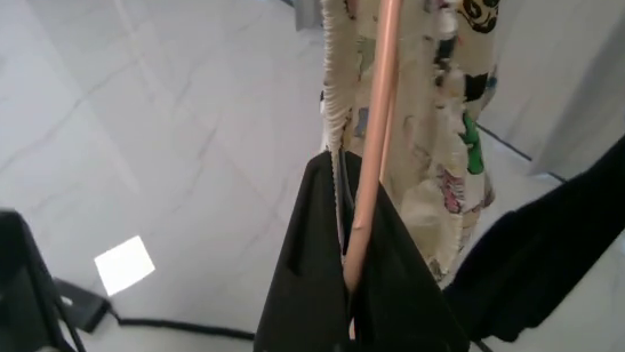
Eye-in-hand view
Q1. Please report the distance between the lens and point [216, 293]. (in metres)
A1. 1.14 m

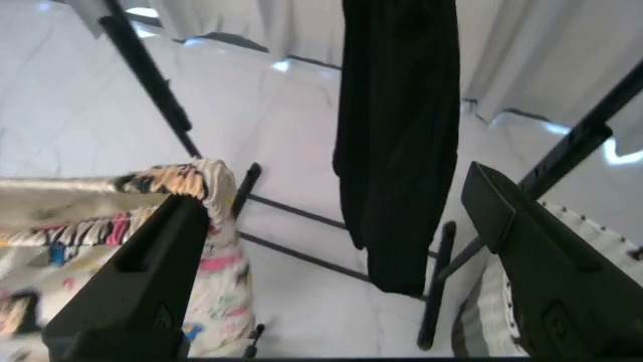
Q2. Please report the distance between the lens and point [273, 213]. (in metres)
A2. 1.16 m

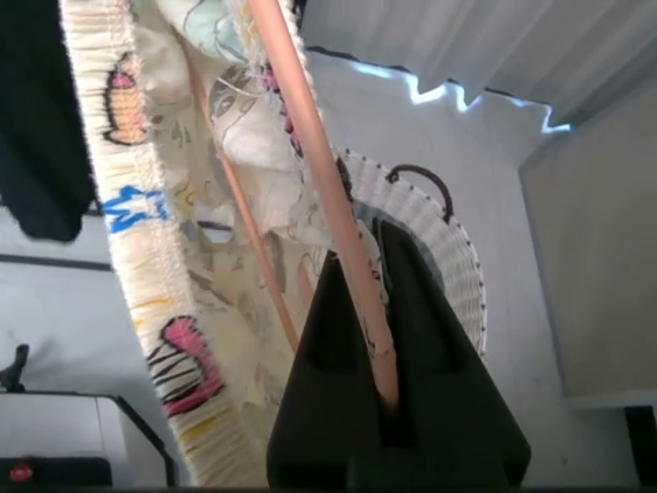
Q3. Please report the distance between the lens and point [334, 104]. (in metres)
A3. 1.46 m

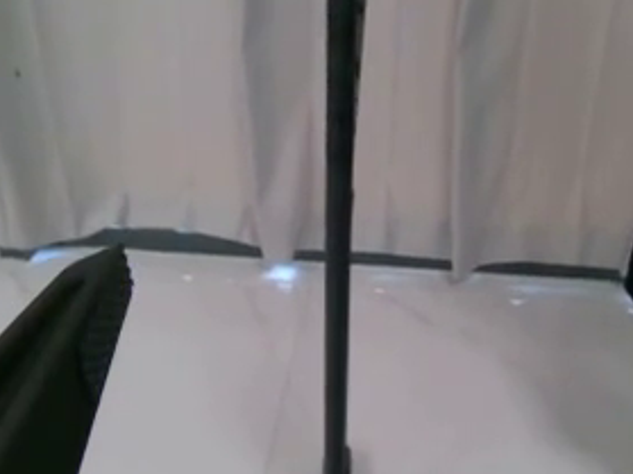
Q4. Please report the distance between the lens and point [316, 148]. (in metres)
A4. 1.51 m

